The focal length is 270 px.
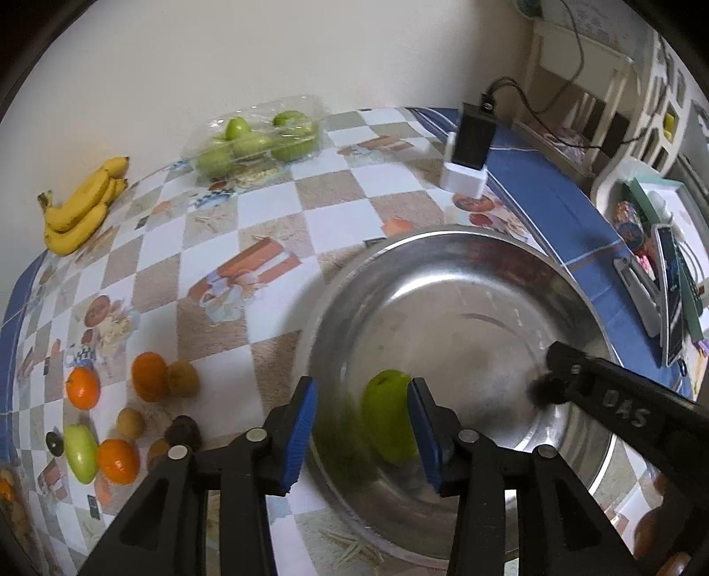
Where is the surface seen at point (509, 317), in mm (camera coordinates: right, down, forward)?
(121, 4, 195)

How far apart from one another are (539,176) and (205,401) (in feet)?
1.585

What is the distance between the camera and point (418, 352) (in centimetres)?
18.4

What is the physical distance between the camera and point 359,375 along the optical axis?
0.573 ft

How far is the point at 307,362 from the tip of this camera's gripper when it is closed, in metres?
0.035

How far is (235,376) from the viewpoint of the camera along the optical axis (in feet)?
0.577

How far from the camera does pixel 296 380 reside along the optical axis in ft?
0.468

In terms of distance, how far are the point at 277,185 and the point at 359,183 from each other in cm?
9.3

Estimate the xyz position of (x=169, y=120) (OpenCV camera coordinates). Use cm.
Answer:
(-31.2, -31.4, 28.0)

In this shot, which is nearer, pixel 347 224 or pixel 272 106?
pixel 347 224

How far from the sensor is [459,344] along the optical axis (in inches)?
7.34

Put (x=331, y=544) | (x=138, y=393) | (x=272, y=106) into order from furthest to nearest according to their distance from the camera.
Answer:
(x=272, y=106) > (x=138, y=393) > (x=331, y=544)

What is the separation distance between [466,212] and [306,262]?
169mm

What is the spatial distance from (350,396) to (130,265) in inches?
11.29

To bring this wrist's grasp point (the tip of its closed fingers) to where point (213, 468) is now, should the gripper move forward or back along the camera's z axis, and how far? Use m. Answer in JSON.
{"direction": "back", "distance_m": 0.068}

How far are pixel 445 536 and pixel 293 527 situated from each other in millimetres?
93

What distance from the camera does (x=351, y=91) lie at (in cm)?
35.2

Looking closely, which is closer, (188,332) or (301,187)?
(188,332)

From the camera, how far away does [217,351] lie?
0.606 feet

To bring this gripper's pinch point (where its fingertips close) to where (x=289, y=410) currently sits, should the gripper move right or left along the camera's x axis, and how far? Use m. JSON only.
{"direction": "left", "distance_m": 0.024}

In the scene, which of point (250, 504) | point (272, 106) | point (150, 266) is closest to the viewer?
point (250, 504)

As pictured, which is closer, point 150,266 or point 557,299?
point 557,299

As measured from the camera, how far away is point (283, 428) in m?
0.081

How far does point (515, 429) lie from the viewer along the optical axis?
0.156 m

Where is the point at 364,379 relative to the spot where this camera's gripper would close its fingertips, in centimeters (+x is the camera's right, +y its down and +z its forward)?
(0.4, 0.9, 4.3)

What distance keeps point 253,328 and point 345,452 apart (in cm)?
11.1

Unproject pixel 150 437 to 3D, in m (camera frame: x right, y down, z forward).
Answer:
(-0.163, 0.098, 0.149)
